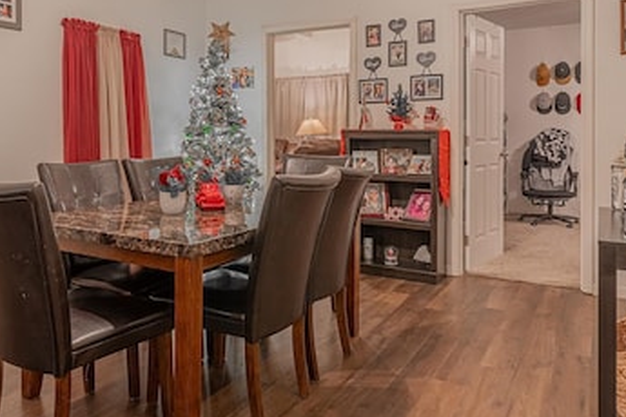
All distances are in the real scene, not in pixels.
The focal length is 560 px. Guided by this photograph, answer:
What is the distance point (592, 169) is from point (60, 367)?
3784mm

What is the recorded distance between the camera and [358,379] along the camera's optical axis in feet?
8.80

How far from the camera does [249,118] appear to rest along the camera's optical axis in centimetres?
539

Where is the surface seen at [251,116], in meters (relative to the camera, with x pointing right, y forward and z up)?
(-0.62, 5.39, 0.90)

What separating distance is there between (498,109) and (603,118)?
4.05 feet

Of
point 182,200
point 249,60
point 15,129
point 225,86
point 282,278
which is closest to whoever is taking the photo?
point 282,278

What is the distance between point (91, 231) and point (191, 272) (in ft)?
1.50

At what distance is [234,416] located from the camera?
2.30 metres

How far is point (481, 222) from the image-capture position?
16.6 feet

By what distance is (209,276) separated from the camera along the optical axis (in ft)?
8.27

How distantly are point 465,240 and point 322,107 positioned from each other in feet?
15.3

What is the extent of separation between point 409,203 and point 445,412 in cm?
242

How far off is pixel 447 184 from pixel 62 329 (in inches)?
137

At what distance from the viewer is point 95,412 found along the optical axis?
226cm

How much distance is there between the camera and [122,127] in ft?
14.0

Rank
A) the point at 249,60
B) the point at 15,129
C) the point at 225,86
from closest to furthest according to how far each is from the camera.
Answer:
the point at 15,129, the point at 225,86, the point at 249,60

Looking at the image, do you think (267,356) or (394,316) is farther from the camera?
(394,316)

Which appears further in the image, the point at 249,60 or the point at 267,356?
the point at 249,60

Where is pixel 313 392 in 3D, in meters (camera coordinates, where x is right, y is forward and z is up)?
(-0.02, 2.53, -0.78)

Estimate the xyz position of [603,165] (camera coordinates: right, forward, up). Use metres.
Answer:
(2.01, 4.20, 0.32)

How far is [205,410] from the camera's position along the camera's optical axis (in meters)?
2.33

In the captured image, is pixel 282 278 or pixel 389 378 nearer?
pixel 282 278

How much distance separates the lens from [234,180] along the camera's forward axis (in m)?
2.96
